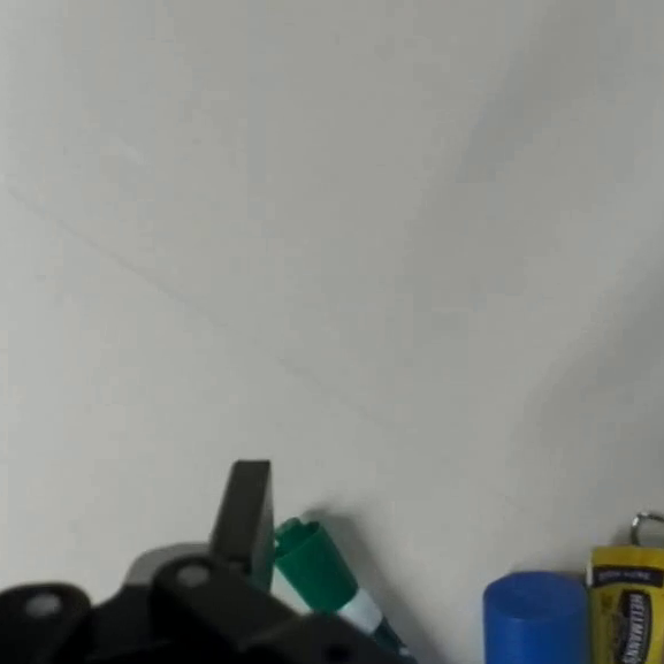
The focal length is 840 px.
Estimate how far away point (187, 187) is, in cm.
23.0
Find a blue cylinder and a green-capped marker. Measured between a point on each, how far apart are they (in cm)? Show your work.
Blue cylinder: at (537, 623), depth ≈ 22.5 cm
Green-capped marker: at (317, 565), depth ≈ 24.1 cm
Offset across the image ≈ 6.1 cm
Depth offset = 24.1 - 22.5 = 1.6 cm
Total distance = sqrt(offset across the image^2 + depth offset^2) = sqrt(6.1^2 + 1.6^2) = 6.3 cm
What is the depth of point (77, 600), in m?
0.107
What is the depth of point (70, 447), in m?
0.254
